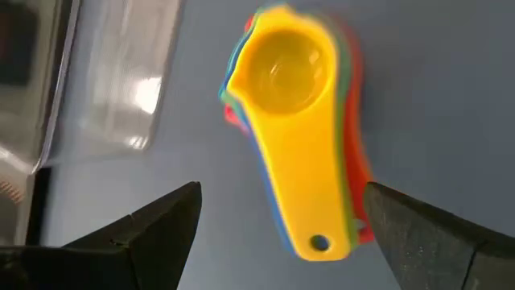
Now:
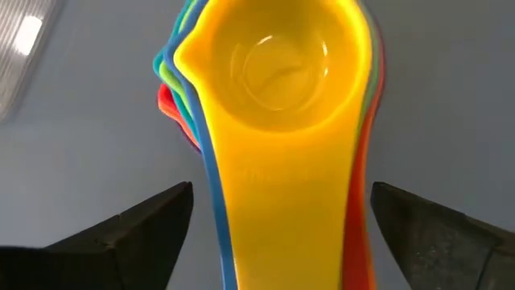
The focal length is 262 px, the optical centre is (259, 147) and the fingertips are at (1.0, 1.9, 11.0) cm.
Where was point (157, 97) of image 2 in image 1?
[224, 114]
